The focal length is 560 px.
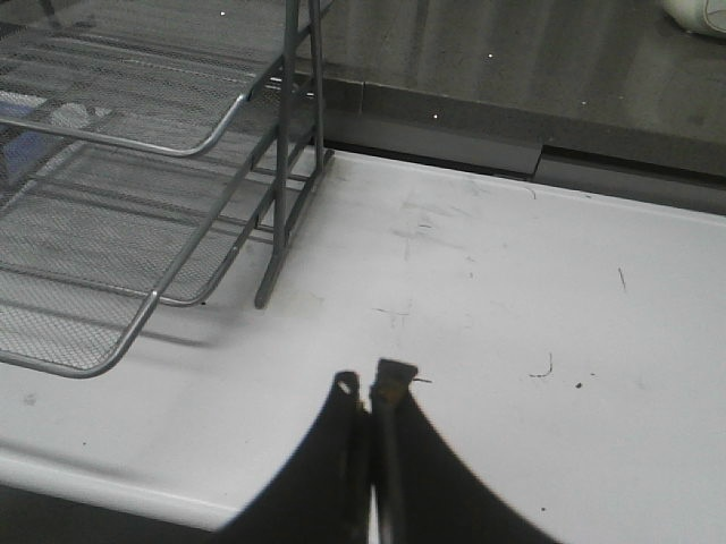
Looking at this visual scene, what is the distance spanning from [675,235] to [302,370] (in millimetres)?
465

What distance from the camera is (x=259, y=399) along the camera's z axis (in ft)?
1.372

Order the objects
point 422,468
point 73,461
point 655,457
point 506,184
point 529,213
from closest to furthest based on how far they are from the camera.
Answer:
1. point 422,468
2. point 73,461
3. point 655,457
4. point 529,213
5. point 506,184

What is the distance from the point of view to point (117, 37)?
52.6cm

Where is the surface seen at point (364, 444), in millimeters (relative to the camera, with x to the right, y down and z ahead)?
(1, 29, 88)

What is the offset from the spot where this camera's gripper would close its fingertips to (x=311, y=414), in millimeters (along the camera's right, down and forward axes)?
(-39, 83, 297)

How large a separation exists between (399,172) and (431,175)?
0.040m

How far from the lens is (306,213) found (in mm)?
606

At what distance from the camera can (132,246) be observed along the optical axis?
531mm

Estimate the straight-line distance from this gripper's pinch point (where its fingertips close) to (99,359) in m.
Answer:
0.248

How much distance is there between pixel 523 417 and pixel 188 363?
0.857ft

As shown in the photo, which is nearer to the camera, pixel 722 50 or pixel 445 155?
pixel 445 155

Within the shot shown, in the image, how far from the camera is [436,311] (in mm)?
509

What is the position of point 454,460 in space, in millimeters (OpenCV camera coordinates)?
(13, 29, 80)

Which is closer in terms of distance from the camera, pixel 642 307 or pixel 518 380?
pixel 518 380

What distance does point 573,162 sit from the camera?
2.211 ft

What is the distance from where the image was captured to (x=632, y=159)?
2.130ft

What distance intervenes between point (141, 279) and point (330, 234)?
0.189 meters

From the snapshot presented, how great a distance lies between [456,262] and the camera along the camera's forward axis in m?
0.567

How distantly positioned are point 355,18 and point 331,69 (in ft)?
0.668

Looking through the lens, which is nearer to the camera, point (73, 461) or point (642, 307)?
point (73, 461)

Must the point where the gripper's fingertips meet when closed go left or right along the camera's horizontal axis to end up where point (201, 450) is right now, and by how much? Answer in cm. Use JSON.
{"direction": "left", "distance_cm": 11.1}

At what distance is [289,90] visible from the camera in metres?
0.448

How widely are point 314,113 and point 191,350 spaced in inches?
11.13

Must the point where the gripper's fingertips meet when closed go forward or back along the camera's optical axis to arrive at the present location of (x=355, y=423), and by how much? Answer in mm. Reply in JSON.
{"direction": "back", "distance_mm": 27}

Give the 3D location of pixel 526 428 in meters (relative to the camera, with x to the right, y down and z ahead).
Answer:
(0.125, 0.127, 0.421)

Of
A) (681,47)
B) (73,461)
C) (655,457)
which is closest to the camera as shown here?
(73,461)
